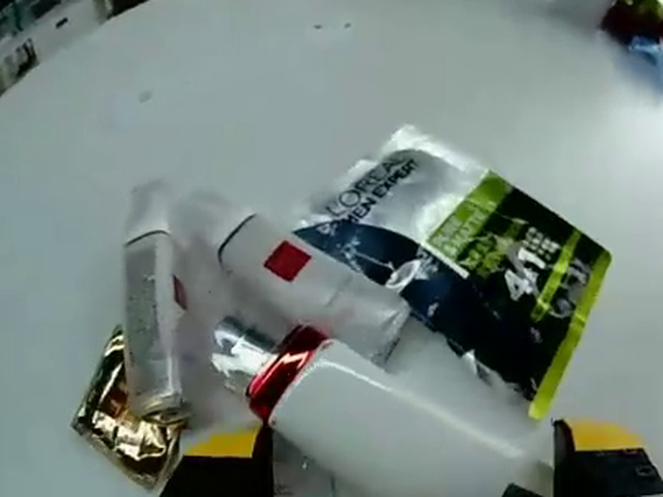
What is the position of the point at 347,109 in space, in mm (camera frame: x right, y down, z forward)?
(9, -102, 243)

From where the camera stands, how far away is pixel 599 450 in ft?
0.194

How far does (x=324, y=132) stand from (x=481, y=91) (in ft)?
0.485

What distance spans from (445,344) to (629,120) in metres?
0.355

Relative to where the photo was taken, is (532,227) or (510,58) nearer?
(532,227)

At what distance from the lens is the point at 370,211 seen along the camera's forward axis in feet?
0.613

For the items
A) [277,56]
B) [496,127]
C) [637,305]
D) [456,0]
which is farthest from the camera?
[456,0]

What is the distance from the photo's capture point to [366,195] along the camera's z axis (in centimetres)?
19.3

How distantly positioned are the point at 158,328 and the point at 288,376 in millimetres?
62

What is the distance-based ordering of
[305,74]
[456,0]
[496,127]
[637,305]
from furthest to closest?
[456,0] > [305,74] > [496,127] > [637,305]

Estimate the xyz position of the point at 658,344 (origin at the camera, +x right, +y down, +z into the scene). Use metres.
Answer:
(0.191, 0.054, 0.132)

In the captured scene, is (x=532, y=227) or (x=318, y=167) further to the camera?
(x=318, y=167)

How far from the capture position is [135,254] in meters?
0.148

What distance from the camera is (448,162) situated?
208 mm

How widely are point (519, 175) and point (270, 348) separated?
0.187 meters

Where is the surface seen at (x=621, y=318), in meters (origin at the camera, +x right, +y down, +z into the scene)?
(0.162, 0.037, 0.145)

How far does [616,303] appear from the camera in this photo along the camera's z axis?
0.492 ft

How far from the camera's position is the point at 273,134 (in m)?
0.230

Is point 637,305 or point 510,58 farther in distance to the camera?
point 510,58

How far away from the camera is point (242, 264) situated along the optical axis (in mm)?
144

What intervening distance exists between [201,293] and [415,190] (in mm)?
129

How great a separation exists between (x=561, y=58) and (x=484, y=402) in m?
0.447

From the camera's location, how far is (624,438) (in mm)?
58
